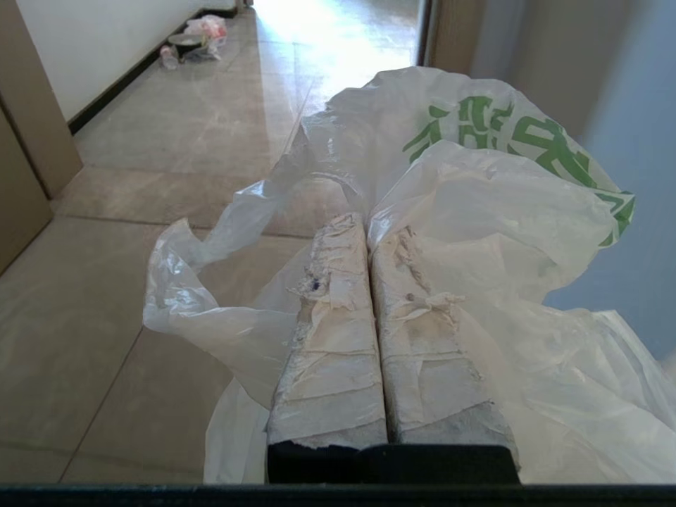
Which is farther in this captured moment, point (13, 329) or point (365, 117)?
point (13, 329)

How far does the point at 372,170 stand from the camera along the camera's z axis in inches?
7.94

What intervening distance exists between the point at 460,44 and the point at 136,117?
1298mm

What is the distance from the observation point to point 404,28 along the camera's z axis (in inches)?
97.97

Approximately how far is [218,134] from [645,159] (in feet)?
4.626

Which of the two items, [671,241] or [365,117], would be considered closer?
[365,117]

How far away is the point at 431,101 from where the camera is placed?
203 mm

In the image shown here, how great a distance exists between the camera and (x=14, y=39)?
1.095m

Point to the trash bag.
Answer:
(492, 212)

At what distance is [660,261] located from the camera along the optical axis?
0.373 meters

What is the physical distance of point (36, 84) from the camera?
1.184 m

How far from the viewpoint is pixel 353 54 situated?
218.4cm

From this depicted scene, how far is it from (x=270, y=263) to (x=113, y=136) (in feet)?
2.876

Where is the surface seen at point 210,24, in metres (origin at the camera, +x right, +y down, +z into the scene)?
(-0.615, -1.092, 2.155)

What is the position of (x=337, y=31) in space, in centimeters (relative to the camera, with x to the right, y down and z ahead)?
(-0.7, -118.7, 243.5)

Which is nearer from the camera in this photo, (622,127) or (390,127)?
(390,127)

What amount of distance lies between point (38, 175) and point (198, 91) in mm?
837

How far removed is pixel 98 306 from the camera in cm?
100.0
